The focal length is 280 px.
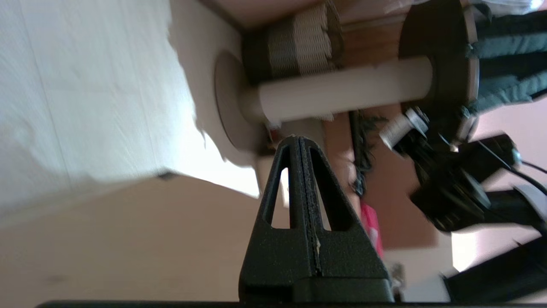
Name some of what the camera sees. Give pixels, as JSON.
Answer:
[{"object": "lid", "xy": [107, 239]}]

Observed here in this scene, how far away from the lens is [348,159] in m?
1.343
